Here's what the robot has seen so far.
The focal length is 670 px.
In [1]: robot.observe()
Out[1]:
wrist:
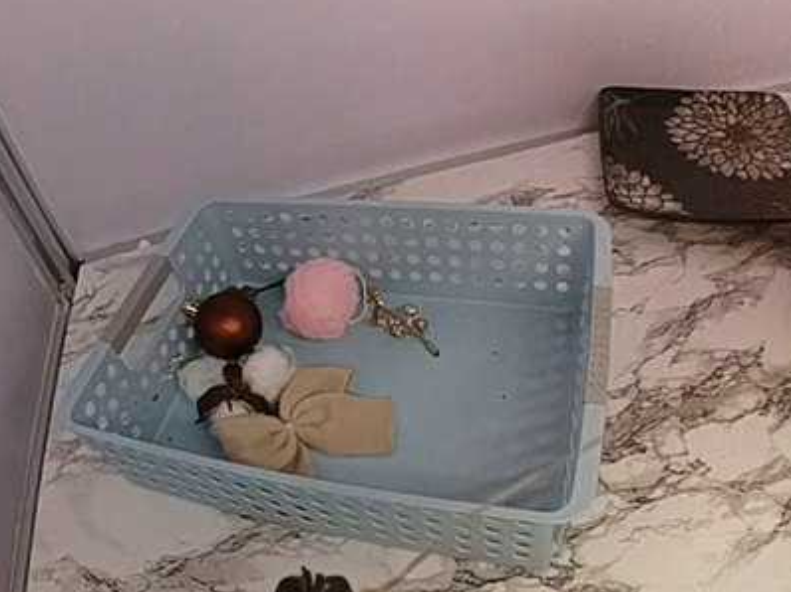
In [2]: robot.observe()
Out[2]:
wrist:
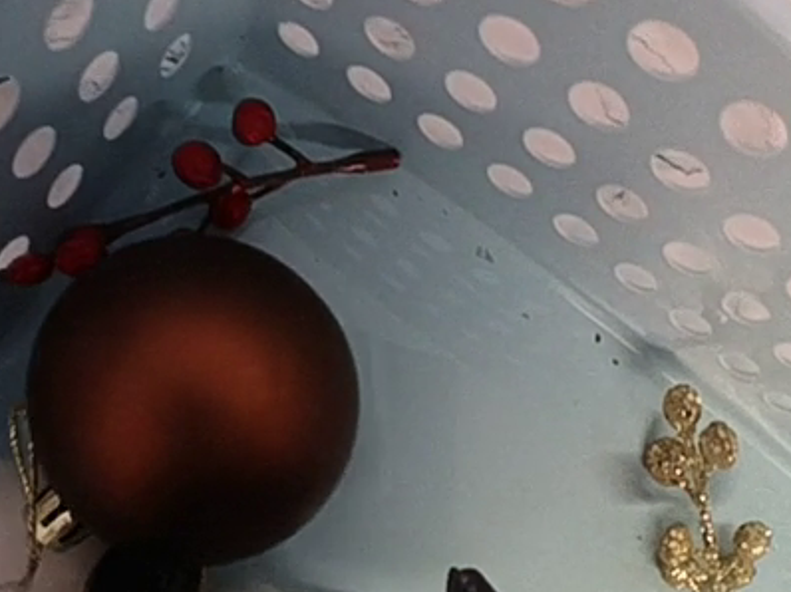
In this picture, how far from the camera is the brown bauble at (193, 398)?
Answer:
8.8 cm
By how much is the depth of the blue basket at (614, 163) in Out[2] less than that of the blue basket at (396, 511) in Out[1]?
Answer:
20.7 cm
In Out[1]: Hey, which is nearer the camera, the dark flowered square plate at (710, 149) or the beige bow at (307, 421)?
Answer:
the beige bow
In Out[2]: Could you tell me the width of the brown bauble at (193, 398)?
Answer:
5.0 cm
